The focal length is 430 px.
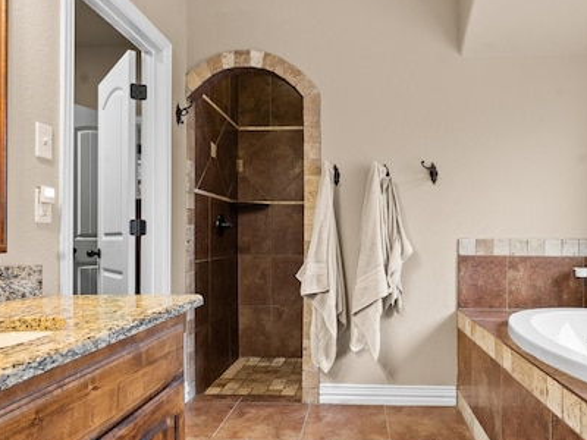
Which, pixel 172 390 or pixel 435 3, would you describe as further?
pixel 435 3

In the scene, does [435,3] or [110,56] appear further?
[110,56]

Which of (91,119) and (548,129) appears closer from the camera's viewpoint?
(548,129)

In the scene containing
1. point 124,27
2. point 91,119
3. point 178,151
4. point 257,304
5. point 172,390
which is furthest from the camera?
point 257,304

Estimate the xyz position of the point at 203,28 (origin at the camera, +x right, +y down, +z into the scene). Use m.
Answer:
(-0.52, -1.14, 2.72)

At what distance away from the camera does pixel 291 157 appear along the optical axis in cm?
365

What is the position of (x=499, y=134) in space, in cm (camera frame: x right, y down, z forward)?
(119, -49, 238)

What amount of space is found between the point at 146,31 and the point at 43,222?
1.21m

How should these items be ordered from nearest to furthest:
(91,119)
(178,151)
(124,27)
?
(124,27)
(178,151)
(91,119)

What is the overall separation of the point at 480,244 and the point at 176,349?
1.83 m

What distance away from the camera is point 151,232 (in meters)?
2.41

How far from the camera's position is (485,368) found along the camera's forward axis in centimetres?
184

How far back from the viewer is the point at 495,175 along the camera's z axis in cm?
237

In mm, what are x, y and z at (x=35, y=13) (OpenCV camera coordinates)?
(-804, -652, 1521)

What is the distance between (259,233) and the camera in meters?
3.67

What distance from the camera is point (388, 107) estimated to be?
8.14 feet

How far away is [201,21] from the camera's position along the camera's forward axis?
272cm

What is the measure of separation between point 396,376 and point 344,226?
36.2 inches

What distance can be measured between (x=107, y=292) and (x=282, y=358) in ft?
5.28

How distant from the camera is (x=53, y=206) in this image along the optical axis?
5.15 ft

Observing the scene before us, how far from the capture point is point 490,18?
2198 mm

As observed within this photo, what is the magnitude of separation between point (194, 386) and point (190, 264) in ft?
2.36

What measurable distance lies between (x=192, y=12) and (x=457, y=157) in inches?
70.4
